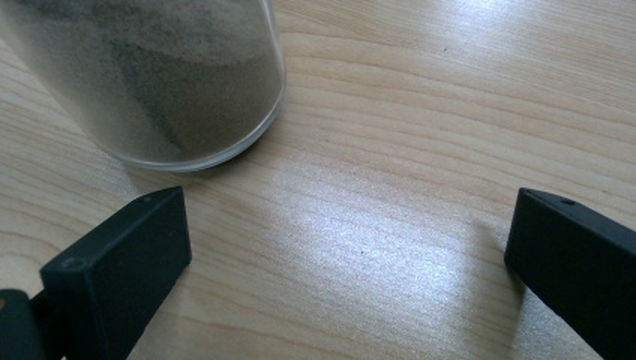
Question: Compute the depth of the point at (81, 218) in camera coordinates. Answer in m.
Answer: I'd say 0.12 m.

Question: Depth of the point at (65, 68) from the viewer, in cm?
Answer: I'd estimate 8 cm.

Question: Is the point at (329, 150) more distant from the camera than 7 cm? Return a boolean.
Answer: True

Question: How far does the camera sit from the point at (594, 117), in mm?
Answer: About 142 mm from the camera.

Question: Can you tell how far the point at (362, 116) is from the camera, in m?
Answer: I'd say 0.14 m.

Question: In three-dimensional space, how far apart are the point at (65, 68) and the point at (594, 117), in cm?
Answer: They're about 19 cm apart.

